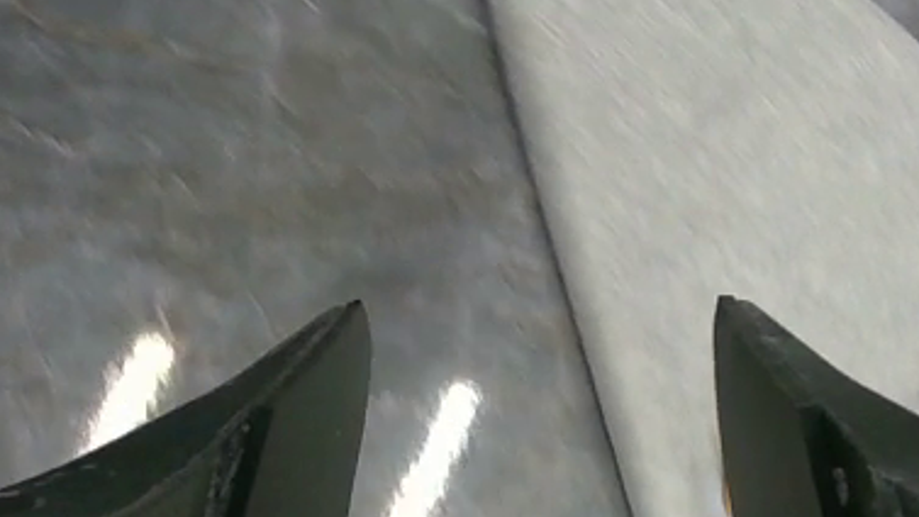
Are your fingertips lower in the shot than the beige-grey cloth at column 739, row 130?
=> yes
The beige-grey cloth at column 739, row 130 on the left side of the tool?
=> no
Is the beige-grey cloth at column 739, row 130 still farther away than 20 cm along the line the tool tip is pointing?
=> no
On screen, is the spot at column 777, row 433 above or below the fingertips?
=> below
